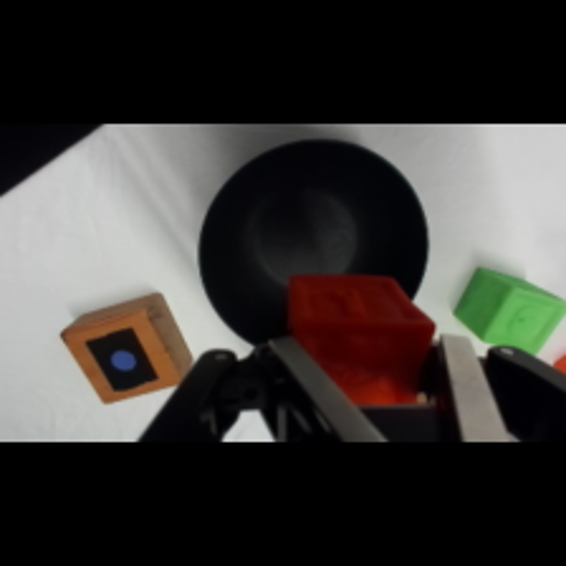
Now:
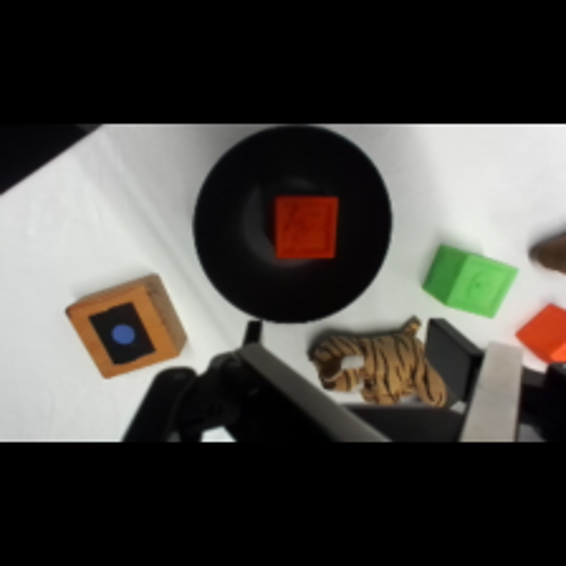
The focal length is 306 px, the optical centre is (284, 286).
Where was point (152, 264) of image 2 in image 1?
[155, 283]
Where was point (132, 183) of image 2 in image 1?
[132, 194]
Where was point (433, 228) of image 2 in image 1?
[472, 249]
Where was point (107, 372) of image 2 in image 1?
[107, 398]
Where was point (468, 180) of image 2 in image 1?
[517, 196]
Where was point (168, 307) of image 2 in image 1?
[172, 329]
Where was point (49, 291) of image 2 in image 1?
[44, 309]
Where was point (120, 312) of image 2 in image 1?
[119, 337]
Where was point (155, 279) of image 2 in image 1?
[159, 299]
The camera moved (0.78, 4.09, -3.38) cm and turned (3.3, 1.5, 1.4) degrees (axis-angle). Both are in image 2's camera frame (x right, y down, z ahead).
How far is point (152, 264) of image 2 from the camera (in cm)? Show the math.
Same point in image 1: (155, 283)
Lens distortion: small
Without the rotation = (155, 283) rotated by (-3.3, -1.5, -1.4) degrees = (145, 304)
Shift in y = 304 − 264 = 40 px
Pixels from centre = 304 − 286 = 18 px
Depth = (focal length × move down − pixels from centre × move ahead) / shift = (306 × 4.09 − 18 × (-3.38)) / 40 = (1251.54 − (-60.84)) / 40 = 1312.38 / 40 = 32.8 cm
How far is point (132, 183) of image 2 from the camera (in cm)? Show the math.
Same point in image 1: (132, 194)
Lens distortion: small
Without the rotation = (132, 194) rotated by (-3.3, -1.5, -1.4) degrees = (122, 216)
Shift in y = 216 − 183 = 33 px
Pixels from centre = 216 − 286 = -70 px
Depth = (focal length × move down − pixels from centre × move ahead) / shift = (306 × 4.09 − (-70) × (-3.38)) / 33 = (1251.54 − 236.6) / 33 = 1014.94 / 33 = 30.8 cm
